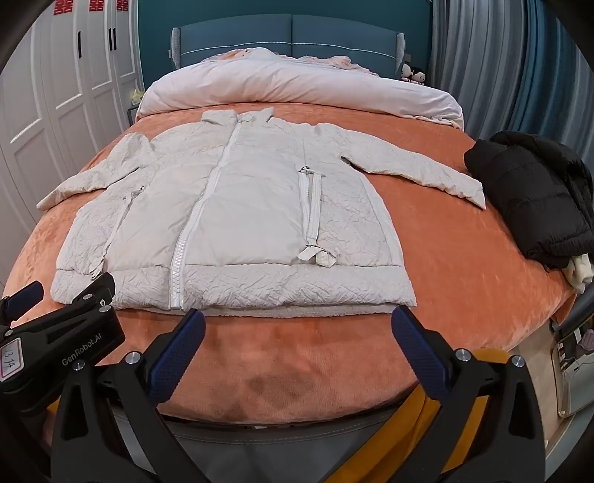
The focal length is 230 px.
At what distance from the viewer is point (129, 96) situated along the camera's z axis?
129.1 centimetres

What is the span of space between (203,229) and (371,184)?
0.332 m

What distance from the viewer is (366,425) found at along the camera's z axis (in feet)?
0.561

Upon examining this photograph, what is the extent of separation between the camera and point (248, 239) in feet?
0.817

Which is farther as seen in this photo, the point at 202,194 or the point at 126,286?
the point at 202,194

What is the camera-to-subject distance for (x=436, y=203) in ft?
1.338

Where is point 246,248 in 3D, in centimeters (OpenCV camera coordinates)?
(-5.4, 0.6, 24.2)

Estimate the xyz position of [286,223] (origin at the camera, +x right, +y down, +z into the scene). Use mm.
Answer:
(-12, -22, 269)

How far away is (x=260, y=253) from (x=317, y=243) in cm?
6.7

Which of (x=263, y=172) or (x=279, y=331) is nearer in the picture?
(x=279, y=331)

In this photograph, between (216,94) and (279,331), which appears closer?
(279,331)

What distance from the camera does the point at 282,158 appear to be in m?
0.420

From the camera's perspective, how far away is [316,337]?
0.231 metres

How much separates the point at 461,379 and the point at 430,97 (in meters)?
1.332

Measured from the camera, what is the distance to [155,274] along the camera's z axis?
21.3cm

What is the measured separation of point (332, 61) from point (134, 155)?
55.72 inches

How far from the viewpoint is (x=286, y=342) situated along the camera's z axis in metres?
0.227
